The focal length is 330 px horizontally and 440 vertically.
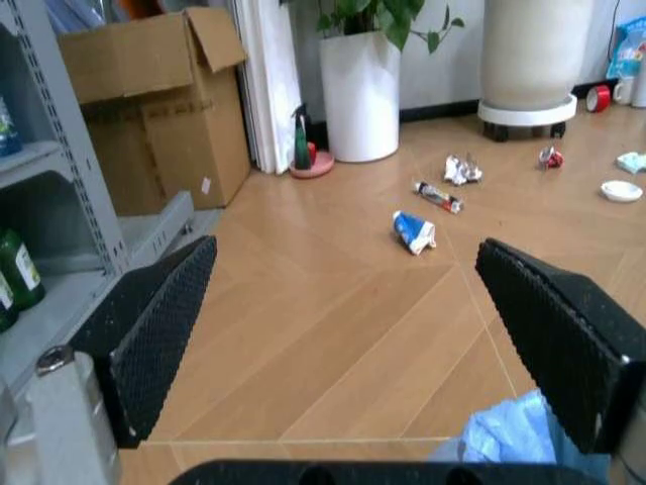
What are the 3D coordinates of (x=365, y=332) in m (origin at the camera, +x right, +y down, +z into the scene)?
(0.098, 0.145, 0.715)

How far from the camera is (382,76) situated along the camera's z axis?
1.389 metres

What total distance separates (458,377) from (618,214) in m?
0.701

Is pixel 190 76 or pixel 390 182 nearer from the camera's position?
pixel 190 76

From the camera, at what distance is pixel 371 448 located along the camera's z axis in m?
0.525

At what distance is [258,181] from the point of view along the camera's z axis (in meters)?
1.518

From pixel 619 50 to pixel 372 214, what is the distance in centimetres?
158.9

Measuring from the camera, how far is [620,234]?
0.844 metres

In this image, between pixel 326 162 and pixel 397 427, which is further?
pixel 326 162

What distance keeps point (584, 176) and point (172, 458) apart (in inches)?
53.35

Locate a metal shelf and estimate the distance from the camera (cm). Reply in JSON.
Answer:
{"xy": [61, 202], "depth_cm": 83.2}

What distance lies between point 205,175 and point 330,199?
1.650ft

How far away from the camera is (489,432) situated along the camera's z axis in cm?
23.8

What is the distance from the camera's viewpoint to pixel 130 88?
1.173 metres

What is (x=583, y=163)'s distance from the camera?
1.185m

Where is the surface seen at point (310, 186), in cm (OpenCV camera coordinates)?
(-4.3, -18.1, 138.5)

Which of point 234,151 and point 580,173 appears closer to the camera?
point 580,173

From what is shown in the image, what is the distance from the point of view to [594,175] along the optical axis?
110.4 cm
